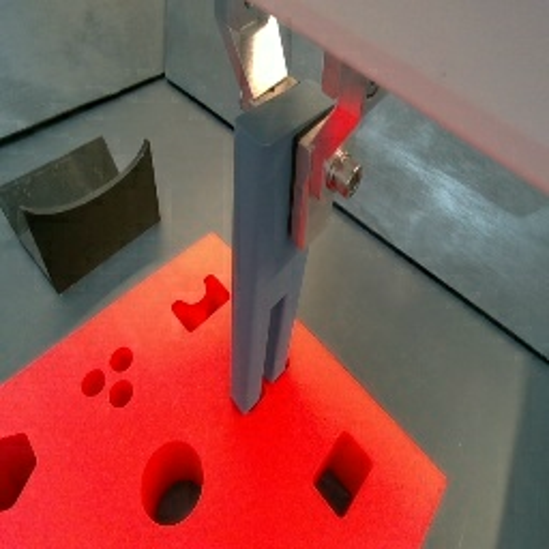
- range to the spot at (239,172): 11.6 centimeters
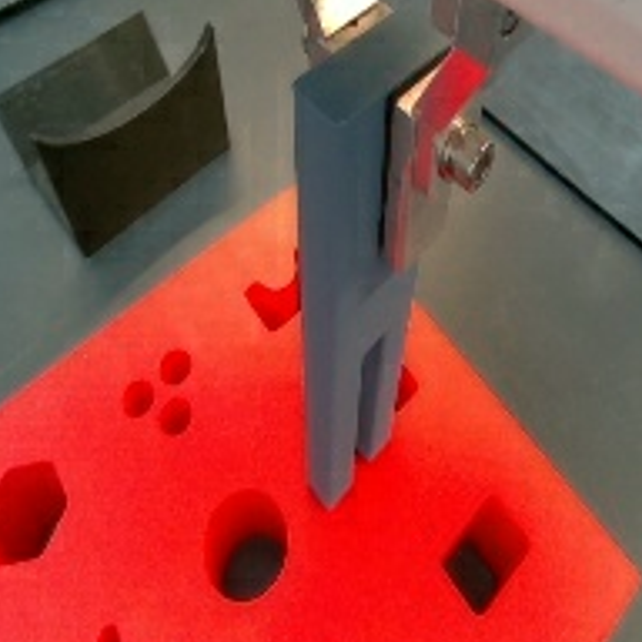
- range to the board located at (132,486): 23.2 centimeters
